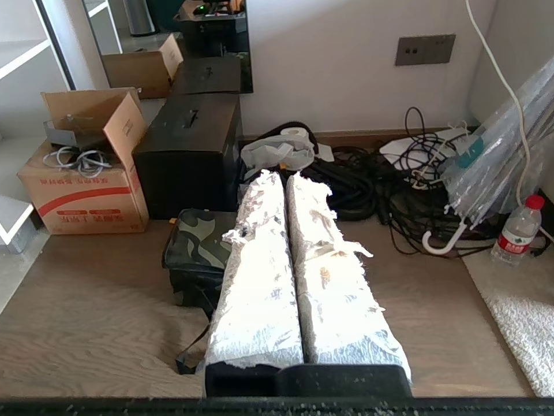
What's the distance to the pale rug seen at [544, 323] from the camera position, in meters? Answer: 0.870 meters
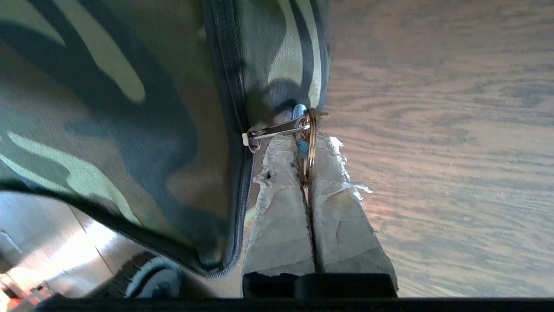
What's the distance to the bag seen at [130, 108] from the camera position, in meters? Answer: 0.163 meters
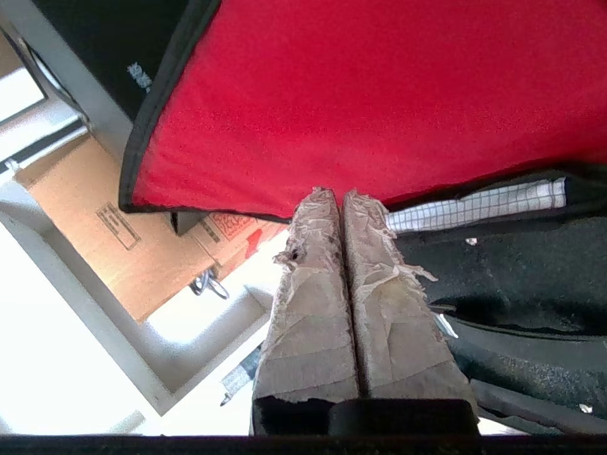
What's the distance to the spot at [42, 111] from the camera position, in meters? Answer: 0.760 meters
